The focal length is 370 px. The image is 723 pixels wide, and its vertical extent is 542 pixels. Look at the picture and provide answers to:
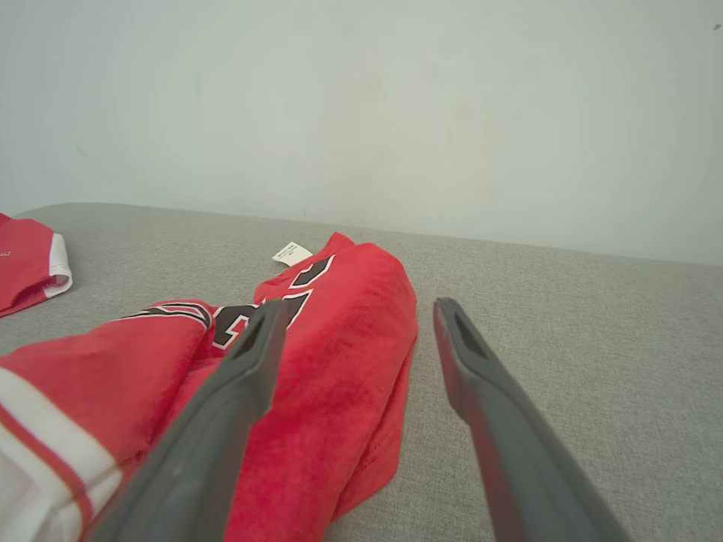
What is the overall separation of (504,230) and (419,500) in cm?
43.1

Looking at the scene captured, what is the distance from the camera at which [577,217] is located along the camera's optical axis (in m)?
0.483

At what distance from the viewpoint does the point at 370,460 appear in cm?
16.6

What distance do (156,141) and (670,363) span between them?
719 mm

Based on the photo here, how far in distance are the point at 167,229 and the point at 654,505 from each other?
1.463 ft

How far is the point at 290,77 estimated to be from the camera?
497mm

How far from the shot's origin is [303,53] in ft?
1.559

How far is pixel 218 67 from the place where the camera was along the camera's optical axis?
51.9cm

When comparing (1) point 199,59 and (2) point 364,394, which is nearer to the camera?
(2) point 364,394

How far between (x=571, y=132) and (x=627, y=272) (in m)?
0.206

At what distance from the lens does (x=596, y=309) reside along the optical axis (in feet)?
0.871

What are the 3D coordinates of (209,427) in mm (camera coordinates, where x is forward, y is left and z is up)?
(67, 27, -28)

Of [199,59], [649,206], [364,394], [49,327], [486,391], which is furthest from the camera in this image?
[199,59]

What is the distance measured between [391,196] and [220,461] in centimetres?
50.7

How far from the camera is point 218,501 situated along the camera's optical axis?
6.3cm

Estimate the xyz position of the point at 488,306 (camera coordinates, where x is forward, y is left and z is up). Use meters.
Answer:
(0.269, -0.092, -0.026)

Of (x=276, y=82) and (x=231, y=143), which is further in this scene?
(x=231, y=143)

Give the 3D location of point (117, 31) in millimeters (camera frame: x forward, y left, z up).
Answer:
(533, 359, 353)

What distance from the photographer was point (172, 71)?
541 mm

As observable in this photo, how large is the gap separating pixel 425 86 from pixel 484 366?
1.483 feet

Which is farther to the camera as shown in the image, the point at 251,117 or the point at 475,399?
the point at 251,117

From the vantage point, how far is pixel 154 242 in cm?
37.3

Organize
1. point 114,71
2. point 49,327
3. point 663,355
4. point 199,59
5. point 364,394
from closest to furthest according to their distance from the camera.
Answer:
point 364,394, point 663,355, point 49,327, point 199,59, point 114,71
